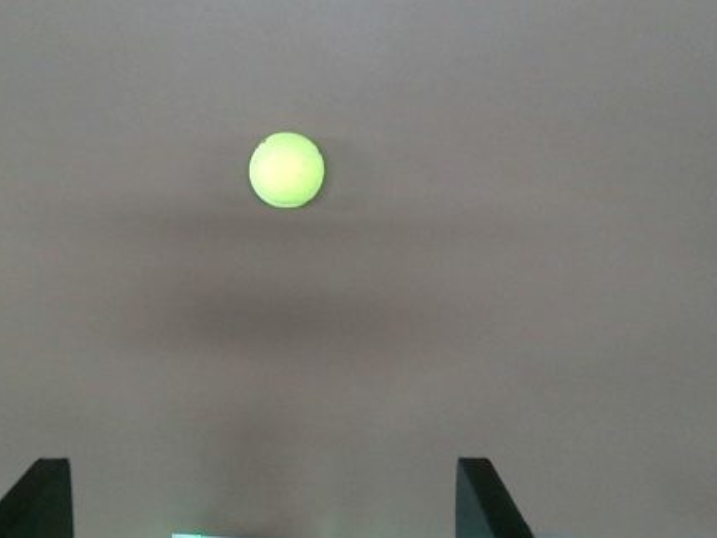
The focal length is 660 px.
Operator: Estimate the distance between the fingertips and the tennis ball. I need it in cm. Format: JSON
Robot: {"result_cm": 40.6}
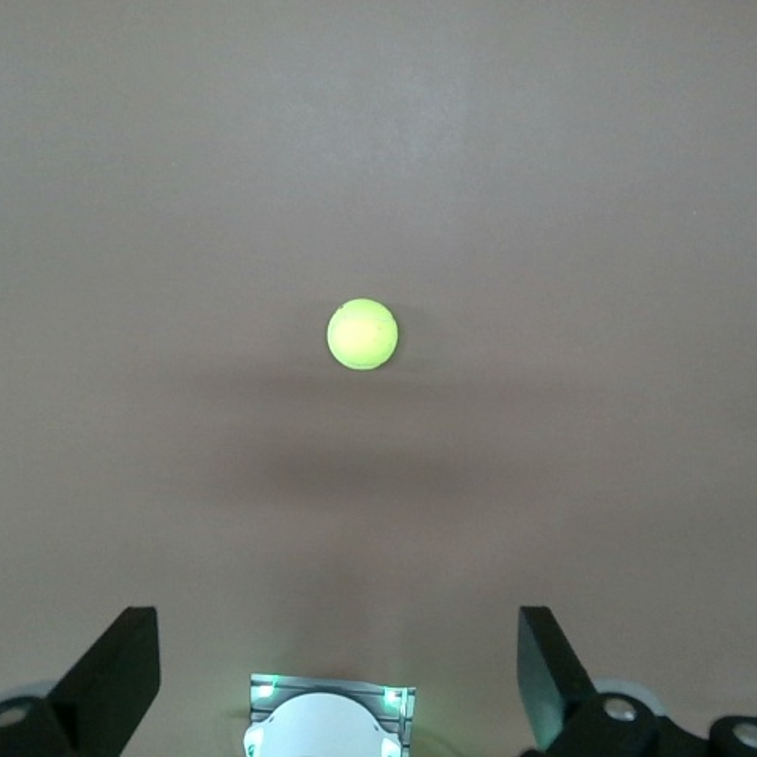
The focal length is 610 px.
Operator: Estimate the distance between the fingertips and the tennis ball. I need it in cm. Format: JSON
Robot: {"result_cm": 40.5}
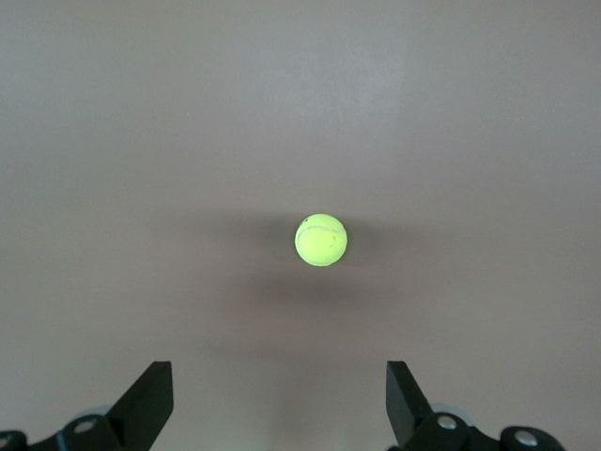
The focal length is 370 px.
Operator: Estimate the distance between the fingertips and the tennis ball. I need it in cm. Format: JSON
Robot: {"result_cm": 29.4}
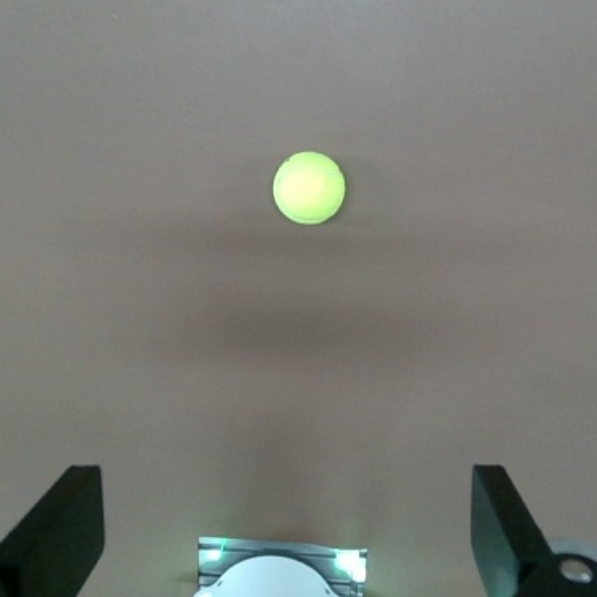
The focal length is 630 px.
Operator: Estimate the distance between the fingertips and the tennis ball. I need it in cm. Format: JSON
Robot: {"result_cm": 40.6}
